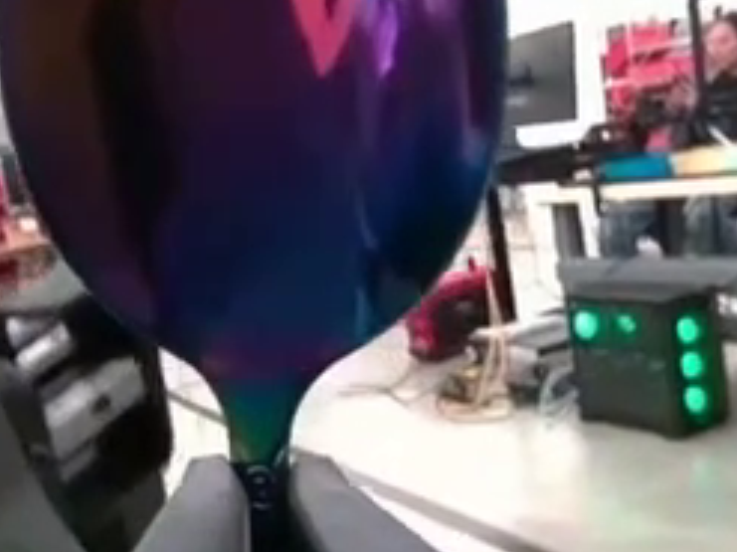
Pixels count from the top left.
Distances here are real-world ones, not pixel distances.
Please give distance of the spot at pixel <466, 410> from the spot at pixel <407, 475>. Answer: Roughly 0.70 metres in a straight line.
How much distance separates the camera from the spot at pixel <407, 475>? Answer: Its depth is about 3.63 metres.
Need to know if the spot at pixel <466, 410> is further from the camera than the spot at pixel <598, 472>. Answer: yes
Okay, the spot at pixel <589, 413> versus the spot at pixel <228, 111>: which one's closer to the camera? Answer: The spot at pixel <228, 111> is closer to the camera.
Estimate the distance from the camera to the spot at pixel <601, 311>. Answer: Roughly 3.88 metres from the viewpoint.
what depth is the spot at pixel <601, 177> at Answer: Depth: 4.16 metres.
How far off is the spot at pixel <228, 111> from the spot at pixel <598, 472>? Answer: Just about 3.45 metres.
How far are the spot at pixel <589, 413> and the spot at pixel <601, 311> from each other? Answer: Estimated: 0.39 metres.
